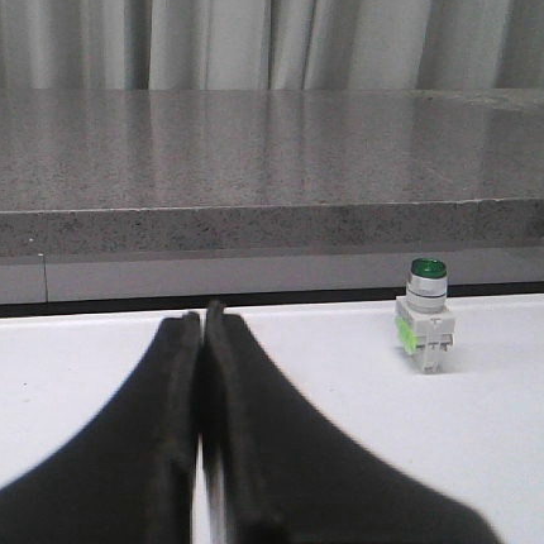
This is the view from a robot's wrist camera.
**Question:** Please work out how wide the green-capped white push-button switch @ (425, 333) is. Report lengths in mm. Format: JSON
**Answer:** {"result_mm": 40}

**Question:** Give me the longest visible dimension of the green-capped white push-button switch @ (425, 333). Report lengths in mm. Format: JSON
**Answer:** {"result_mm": 84}

